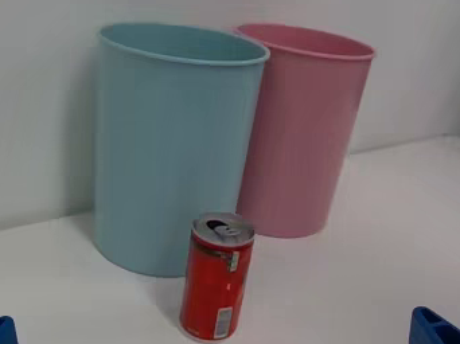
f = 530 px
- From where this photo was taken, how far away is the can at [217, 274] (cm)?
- Maybe 40.6 centimetres.
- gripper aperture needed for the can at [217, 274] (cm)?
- Close to 4.7 centimetres.
